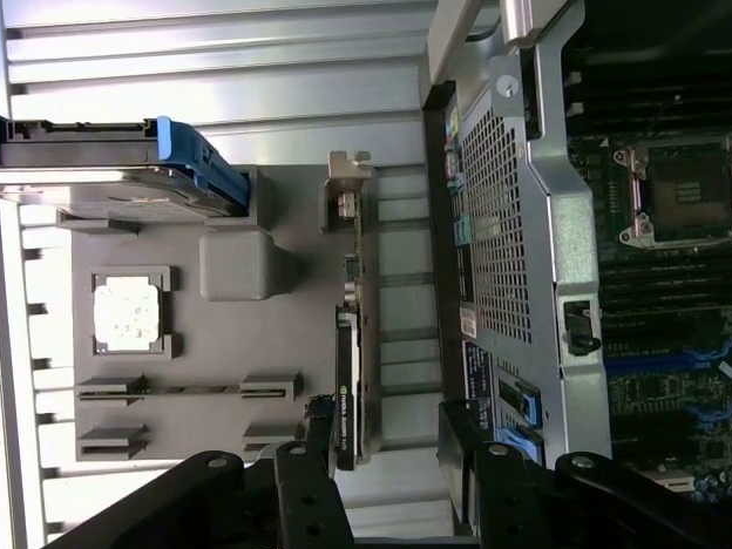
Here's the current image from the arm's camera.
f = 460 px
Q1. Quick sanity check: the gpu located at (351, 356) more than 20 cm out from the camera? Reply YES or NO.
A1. YES

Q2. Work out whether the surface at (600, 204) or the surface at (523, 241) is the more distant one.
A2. the surface at (600, 204)

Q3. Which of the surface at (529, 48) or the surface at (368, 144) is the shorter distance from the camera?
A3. the surface at (529, 48)

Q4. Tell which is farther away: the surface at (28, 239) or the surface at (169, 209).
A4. the surface at (28, 239)

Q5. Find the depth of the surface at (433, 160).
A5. 31.8 cm

